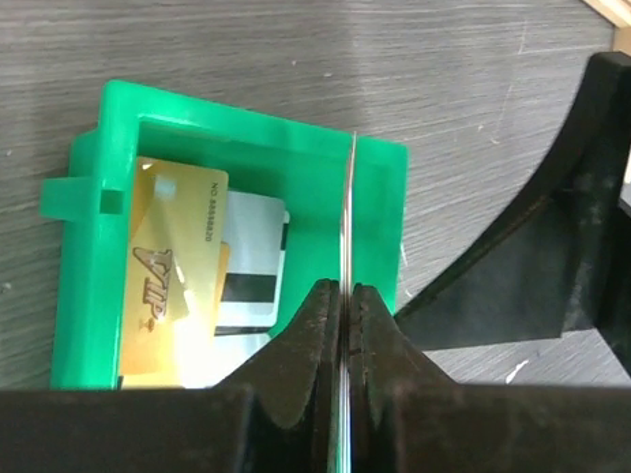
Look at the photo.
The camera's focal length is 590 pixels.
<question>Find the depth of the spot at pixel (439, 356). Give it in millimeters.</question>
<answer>373</answer>
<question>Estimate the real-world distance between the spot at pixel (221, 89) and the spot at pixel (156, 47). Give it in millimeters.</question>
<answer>34</answer>
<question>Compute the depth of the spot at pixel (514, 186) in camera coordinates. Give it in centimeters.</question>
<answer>40.9</answer>
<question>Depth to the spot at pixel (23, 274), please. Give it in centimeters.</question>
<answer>23.1</answer>
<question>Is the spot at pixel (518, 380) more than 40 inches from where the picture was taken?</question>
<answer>no</answer>
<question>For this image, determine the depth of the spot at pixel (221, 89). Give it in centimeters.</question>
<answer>27.4</answer>
